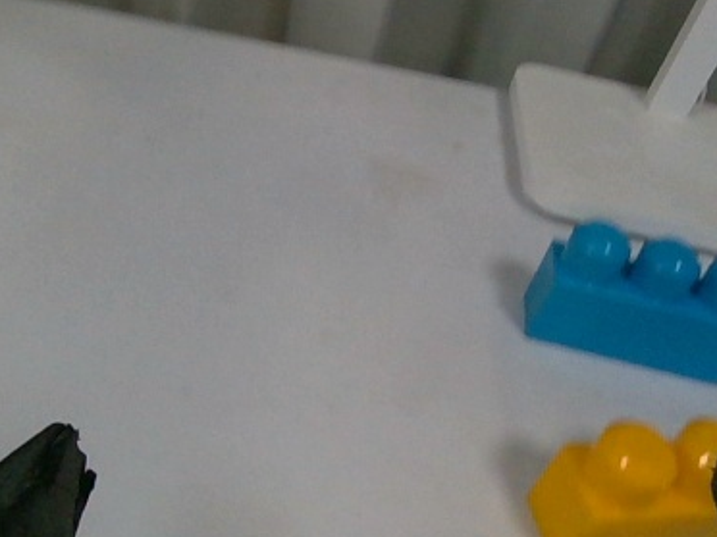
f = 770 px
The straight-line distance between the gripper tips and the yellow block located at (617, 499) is 0.18 m.
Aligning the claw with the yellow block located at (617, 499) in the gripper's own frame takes 0.09 m to the right and 0.11 m down.
